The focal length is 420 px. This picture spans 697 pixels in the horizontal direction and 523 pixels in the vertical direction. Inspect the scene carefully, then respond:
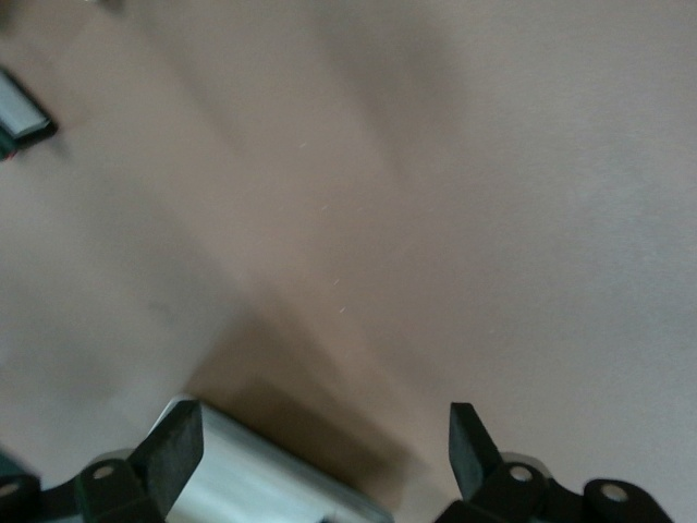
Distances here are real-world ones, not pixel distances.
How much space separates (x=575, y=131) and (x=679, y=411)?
0.22 meters

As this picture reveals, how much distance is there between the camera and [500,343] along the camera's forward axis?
303mm

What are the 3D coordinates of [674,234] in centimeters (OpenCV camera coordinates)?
(17.9, -1.7, 23.2)

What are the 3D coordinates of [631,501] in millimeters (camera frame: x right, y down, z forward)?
(62, 52, 92)

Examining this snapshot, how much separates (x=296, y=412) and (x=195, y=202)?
22.4cm

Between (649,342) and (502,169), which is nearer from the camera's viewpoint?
(502,169)

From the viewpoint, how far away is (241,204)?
0.963 feet

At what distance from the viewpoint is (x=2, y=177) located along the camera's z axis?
337 millimetres

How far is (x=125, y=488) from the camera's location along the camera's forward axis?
0.329 feet

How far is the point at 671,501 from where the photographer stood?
1.136 ft

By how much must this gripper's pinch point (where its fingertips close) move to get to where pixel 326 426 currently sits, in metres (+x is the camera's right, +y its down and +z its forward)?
(-0.015, 0.094, 0.246)

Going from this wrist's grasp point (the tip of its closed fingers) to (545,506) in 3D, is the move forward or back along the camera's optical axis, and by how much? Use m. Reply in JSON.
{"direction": "back", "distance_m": 0.068}

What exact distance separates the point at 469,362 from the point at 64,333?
0.41 m

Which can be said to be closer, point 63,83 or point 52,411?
point 63,83

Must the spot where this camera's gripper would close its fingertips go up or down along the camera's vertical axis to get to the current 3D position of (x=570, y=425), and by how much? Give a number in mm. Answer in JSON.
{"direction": "down", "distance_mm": 63}

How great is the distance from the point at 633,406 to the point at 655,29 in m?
0.25

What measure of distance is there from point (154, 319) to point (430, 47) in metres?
0.33

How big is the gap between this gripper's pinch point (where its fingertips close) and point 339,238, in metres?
0.15

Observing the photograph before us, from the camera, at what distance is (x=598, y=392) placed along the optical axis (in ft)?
1.00

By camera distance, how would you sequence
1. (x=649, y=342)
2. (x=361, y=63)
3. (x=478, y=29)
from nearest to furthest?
(x=478, y=29), (x=361, y=63), (x=649, y=342)

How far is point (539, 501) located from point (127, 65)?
301mm

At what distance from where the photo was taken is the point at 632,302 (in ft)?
0.85

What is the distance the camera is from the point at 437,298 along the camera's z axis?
295 mm

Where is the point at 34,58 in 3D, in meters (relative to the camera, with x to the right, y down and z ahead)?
(-0.205, -0.134, 0.271)

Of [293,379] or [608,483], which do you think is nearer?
[608,483]

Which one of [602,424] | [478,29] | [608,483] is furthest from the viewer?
[602,424]

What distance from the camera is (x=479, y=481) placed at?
11.4 cm
